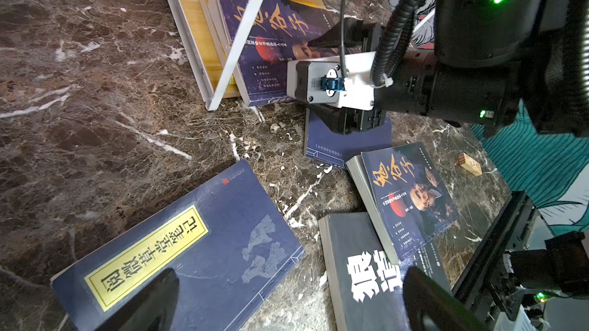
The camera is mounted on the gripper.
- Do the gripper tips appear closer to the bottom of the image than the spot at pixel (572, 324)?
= no
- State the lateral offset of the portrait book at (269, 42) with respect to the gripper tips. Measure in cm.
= left 2.1
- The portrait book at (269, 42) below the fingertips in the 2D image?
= no
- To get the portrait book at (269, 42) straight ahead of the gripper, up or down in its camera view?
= up
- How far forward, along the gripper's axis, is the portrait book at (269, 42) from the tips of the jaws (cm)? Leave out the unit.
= 26.3
